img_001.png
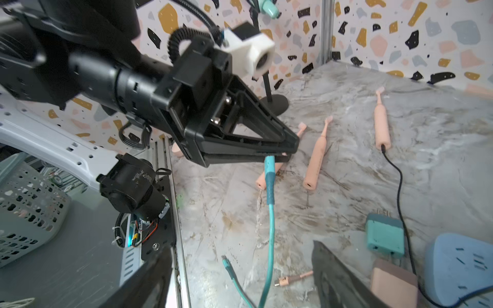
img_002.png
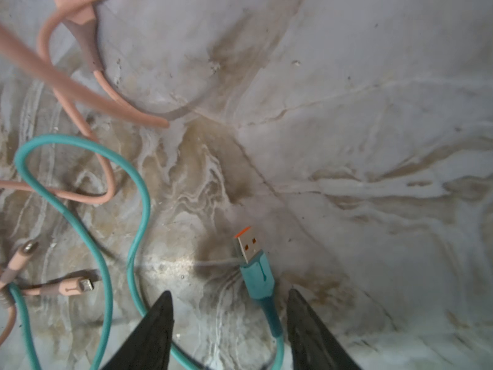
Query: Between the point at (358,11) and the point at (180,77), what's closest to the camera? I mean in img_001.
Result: The nearer one is the point at (180,77).
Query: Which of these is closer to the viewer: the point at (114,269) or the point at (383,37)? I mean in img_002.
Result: The point at (383,37) is in front.
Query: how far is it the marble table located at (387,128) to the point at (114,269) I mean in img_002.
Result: Just about 0.150 meters.
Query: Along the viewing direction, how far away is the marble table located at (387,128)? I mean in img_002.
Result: I'd estimate 0.090 meters.
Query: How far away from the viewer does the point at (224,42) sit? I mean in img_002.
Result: That's 0.093 meters.
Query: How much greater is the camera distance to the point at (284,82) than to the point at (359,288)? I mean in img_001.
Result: Roughly 0.675 meters farther from the camera.
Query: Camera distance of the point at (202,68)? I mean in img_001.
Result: Roughly 0.116 meters from the viewpoint.
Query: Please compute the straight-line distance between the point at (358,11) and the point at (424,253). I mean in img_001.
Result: Somewhere around 0.656 meters.
